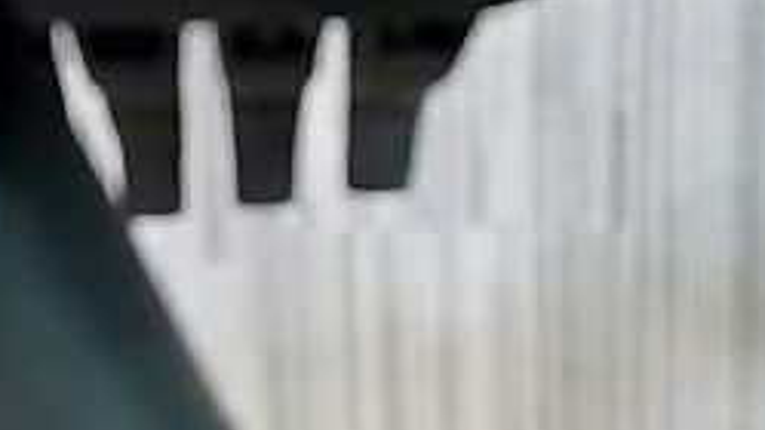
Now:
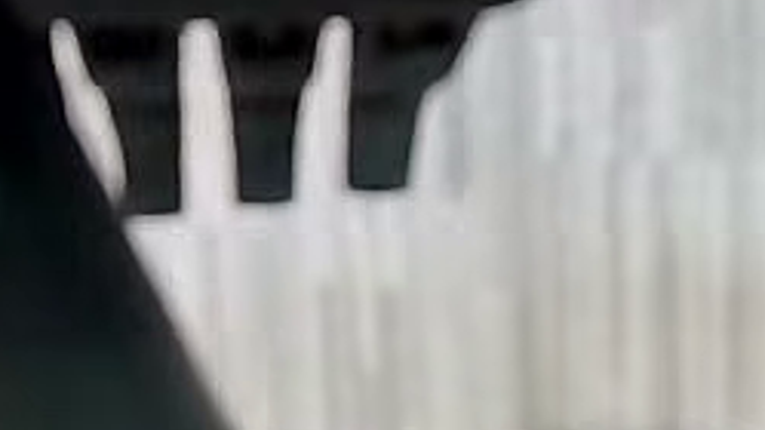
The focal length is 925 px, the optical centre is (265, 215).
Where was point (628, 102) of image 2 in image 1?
hidden
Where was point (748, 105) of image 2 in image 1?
[453, 184]
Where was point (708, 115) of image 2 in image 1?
[422, 191]
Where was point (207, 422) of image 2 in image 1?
on the gripper
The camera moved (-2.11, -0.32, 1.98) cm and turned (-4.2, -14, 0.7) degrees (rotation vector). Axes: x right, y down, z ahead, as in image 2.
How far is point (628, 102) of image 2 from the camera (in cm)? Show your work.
In image 1: hidden, so can't triangulate
Depth: about 81.6 cm
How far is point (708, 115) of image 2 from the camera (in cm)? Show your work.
In image 1: (422, 191)
Lens distortion: small
With the camera's turn undone = (422, 191) rotated by (4.2, 14, -0.7) degrees = (671, 115)
Shift in x = 671 - 708 = -37 px
Pixels from centre = 671 - 265 = 406 px
Depth = (focal length * move right - pixels from centre * move ahead) / shift = (925 * (-2.11) - 406 * 1.98) / (-37) = (-1951.75 - 803.88) / (-37) = -2755.63 / (-37) = 74.5 cm
